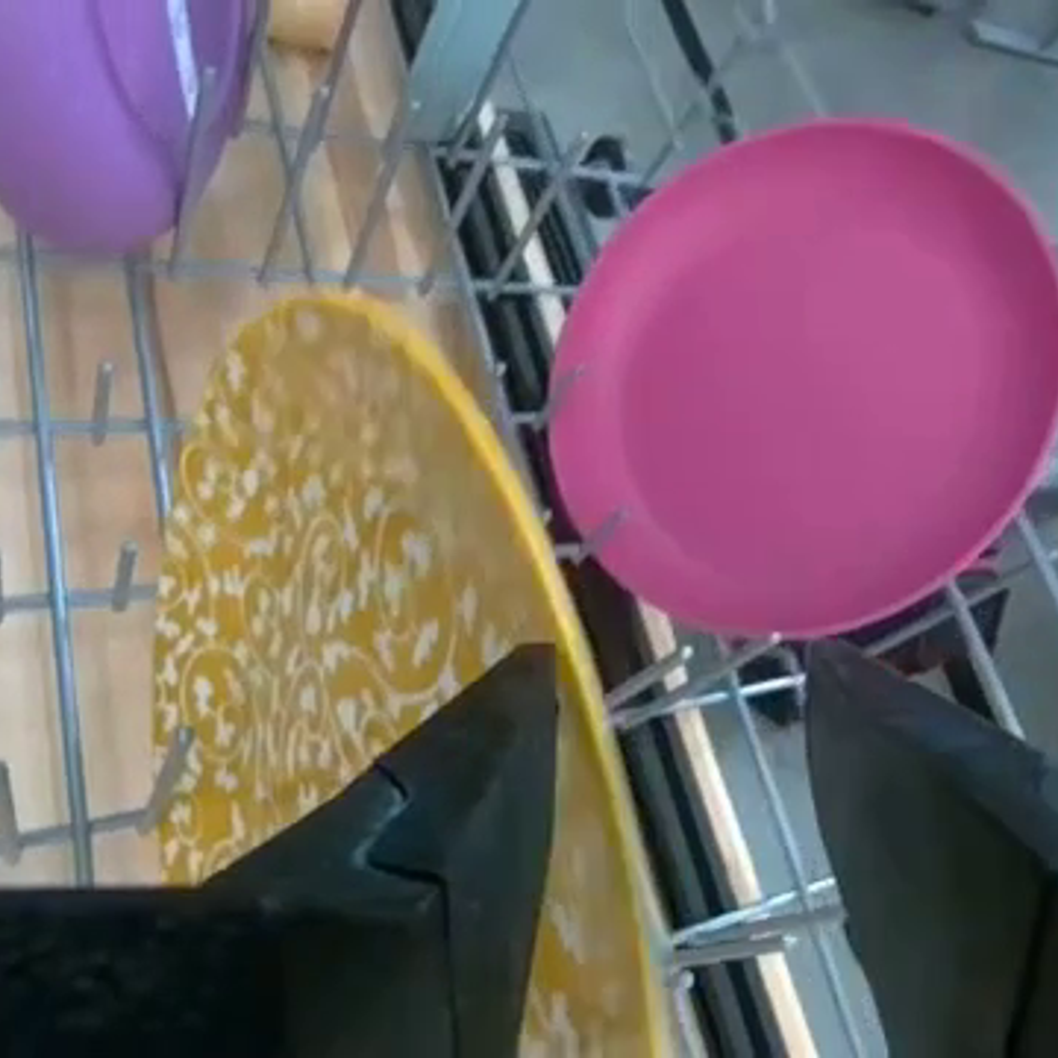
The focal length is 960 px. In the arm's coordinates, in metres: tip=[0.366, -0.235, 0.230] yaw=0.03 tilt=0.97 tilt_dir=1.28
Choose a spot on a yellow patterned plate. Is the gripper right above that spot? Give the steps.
Yellow patterned plate: pixel (321, 589)
Where the gripper would land: (337, 933)
Offset right in the picture ≈ -0.037 m
Offset up in the picture ≈ 0.037 m
Picture right, in the arm's axes = (cos(yaw), sin(yaw)) = (cos(0.03), sin(0.03)) = (1.000, 0.030)
Picture up, in the arm's axes = (-sin(yaw), cos(yaw)) = (-0.030, 1.000)
Move = offset right · picture right + offset up · picture up = -0.037 · (1.000, 0.030) + 0.037 · (-0.030, 1.000) = (-0.038, 0.036) m
Goal = tip + move = (0.366, -0.235) + (-0.038, 0.036) = (0.328, -0.199) m
Length of the move = √((-0.038)² + 0.036²) = 0.052 m
Lined up (within 0.02 m)? 0.052 ≥ 0.02, so no
